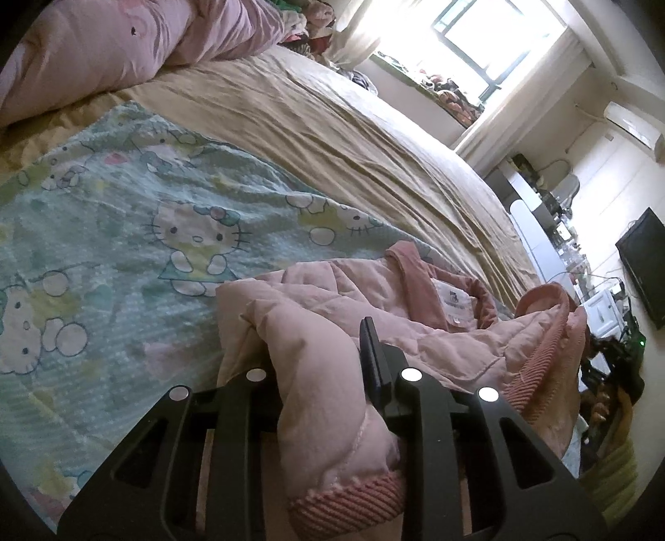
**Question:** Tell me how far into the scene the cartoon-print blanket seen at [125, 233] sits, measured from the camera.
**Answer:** About 18.1 cm from the camera.

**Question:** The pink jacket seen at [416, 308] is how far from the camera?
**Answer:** Estimated at 25.7 cm.

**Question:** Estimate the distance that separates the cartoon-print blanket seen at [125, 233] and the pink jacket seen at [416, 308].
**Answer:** Roughly 30.1 cm in a straight line.

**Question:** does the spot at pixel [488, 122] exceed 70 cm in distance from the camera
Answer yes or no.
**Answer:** Yes.

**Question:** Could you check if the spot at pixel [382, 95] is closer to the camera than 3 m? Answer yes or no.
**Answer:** Yes.

